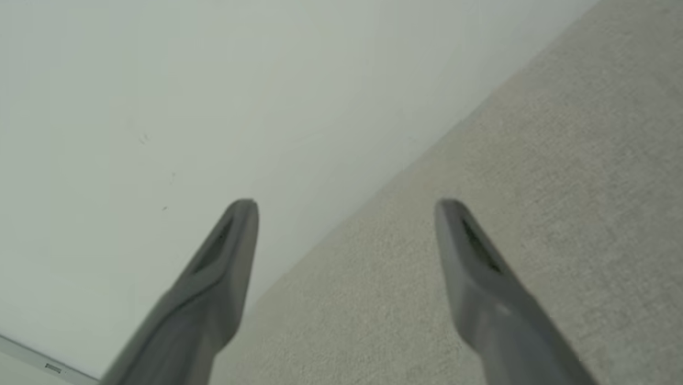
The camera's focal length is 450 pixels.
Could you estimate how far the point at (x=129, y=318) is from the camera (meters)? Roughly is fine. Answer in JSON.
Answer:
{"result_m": 0.95}
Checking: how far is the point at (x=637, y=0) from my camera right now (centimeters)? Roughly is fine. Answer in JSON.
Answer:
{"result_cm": 32}
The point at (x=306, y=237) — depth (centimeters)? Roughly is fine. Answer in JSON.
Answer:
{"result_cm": 78}
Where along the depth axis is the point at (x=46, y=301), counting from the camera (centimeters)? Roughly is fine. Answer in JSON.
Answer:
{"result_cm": 95}
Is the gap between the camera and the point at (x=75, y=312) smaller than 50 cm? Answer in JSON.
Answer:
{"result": false}
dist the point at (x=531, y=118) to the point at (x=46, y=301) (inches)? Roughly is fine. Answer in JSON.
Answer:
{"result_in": 41}
